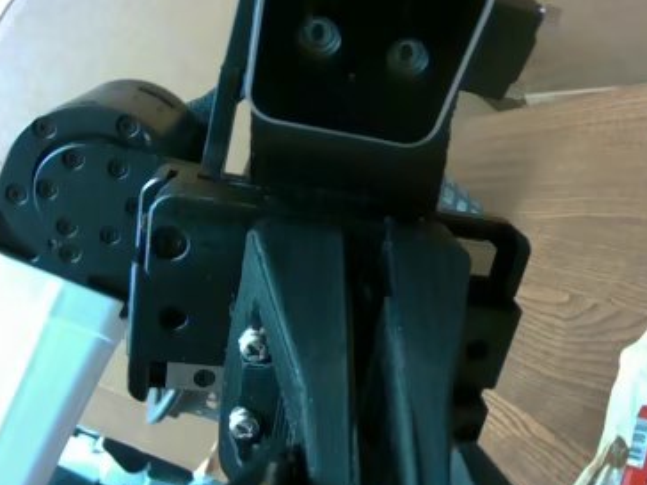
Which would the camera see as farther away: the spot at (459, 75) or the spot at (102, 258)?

the spot at (102, 258)

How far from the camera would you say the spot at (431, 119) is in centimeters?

~12.7 cm

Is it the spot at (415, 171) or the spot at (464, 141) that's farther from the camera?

the spot at (464, 141)

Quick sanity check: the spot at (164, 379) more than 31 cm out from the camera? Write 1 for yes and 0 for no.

0

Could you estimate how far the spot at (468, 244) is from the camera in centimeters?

~15.7 cm

